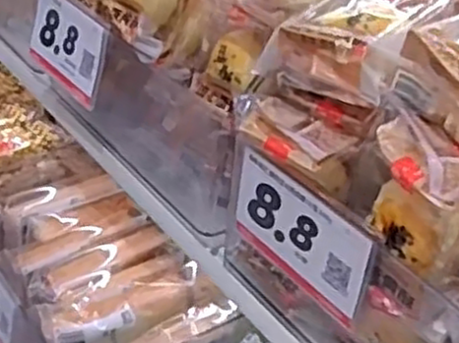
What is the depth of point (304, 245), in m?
0.40
